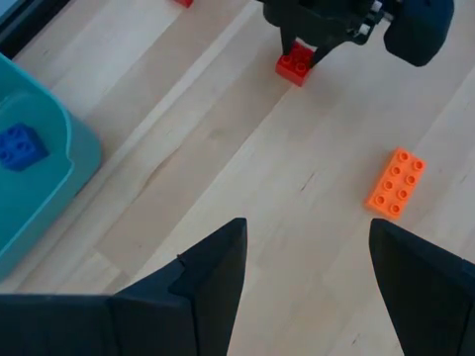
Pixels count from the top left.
From the camera's view, which side of the red square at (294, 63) faces away from the blue block at (17, 143), right or left, so a sideways reach there won't hit the blue block at (17, 143)?
right

If you edit the photo so the blue block at (17, 143) and the red square trade places, would the blue block at (17, 143) then be on the right or left of the red square?
right

Moving the orange oblong block at (397, 182) away from the photo's centre by pulling: which side is the puller on, left or right?
right

Sliding the camera sideways to centre the teal bin at (12, 202), which way should it move, right or left?
left

